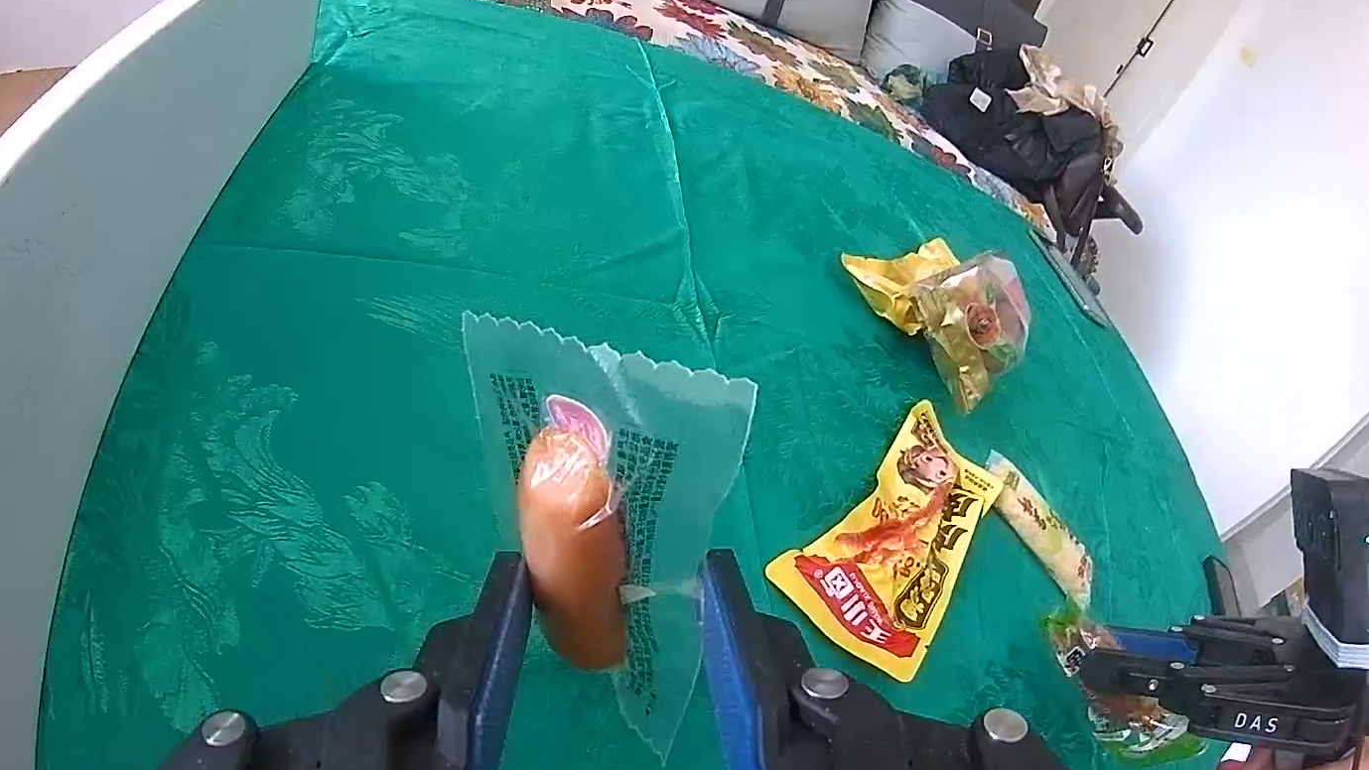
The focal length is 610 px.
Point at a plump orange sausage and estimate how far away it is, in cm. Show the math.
Position in the image: (574, 566)
Edges: (524, 556), (624, 540)
Apparent size = √((624 − 524)² + (556 − 540)²) = 101 px
Actual size ≈ 1.8 cm
Depth = focal length × actual size / apparent size = 610 × 1.8 / 101 = 10.9 cm
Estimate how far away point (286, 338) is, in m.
0.197
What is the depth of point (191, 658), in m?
0.128
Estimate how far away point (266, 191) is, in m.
0.234
